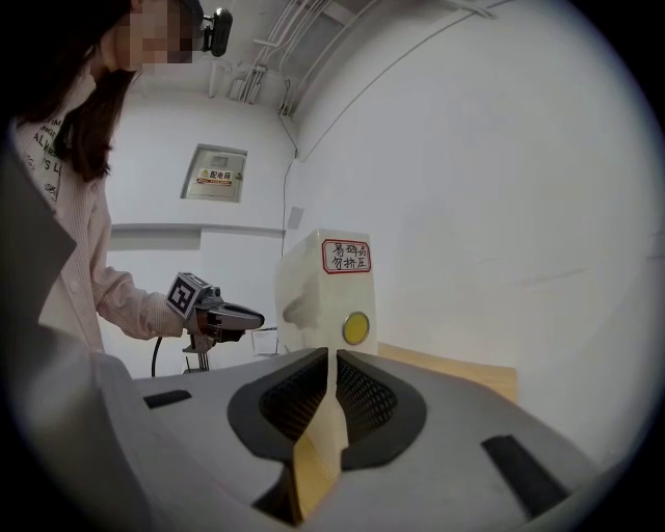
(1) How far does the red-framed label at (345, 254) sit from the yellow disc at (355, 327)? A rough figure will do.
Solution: ~6 centimetres.
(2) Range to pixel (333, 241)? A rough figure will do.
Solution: ~13 centimetres.
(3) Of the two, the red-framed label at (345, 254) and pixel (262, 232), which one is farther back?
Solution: Pixel (262, 232).
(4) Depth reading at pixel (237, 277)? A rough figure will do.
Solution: ~104 centimetres.
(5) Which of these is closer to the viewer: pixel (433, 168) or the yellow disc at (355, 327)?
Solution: The yellow disc at (355, 327).
